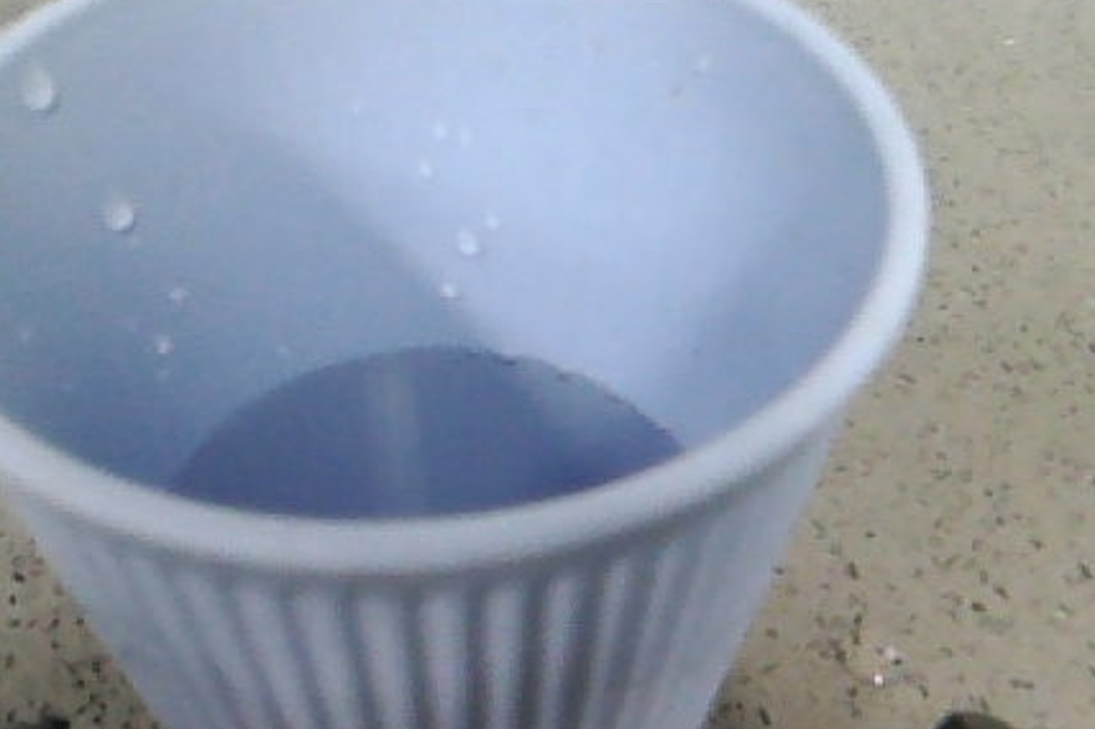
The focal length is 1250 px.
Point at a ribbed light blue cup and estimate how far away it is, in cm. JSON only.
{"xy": [208, 182], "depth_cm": 13.2}
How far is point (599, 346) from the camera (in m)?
0.148
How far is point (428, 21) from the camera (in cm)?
13.3
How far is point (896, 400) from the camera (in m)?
0.234
